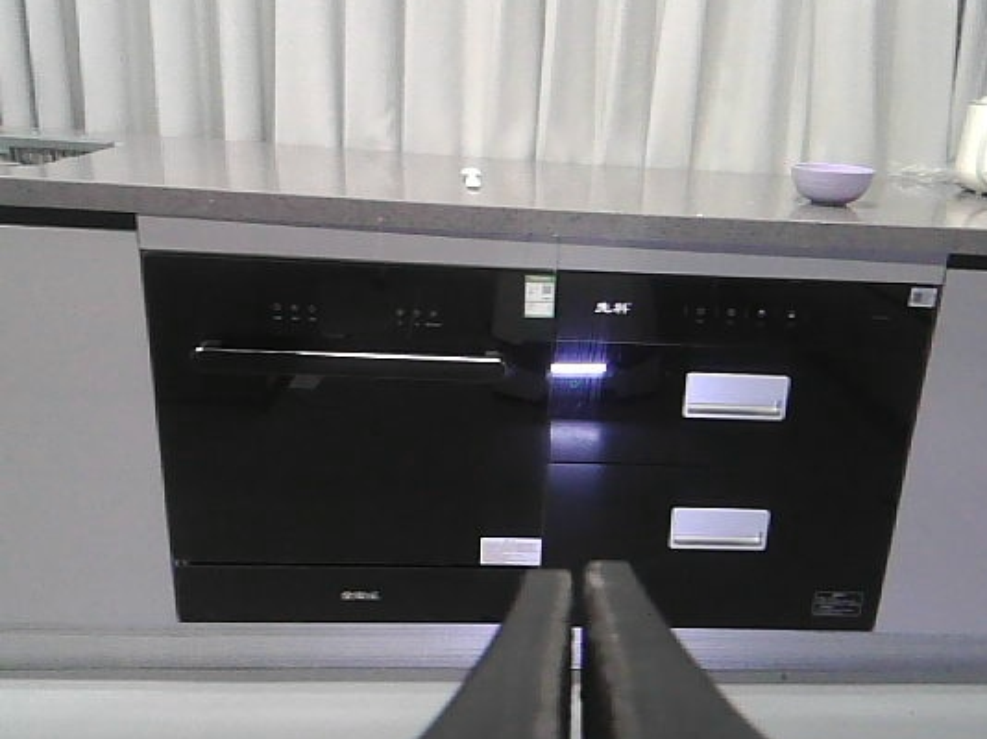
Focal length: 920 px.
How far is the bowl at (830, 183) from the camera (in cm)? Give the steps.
True size: about 11.3 cm
Opposite edges: (795, 183), (869, 183)
Apparent size = 869 - 795 = 74 px
Distance from the camera = focal length * true size / apparent size = 920 * 11.3 / 74 = 140.5 cm
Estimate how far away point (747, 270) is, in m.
1.37
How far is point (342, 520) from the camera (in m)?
1.47
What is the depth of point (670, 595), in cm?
157.0
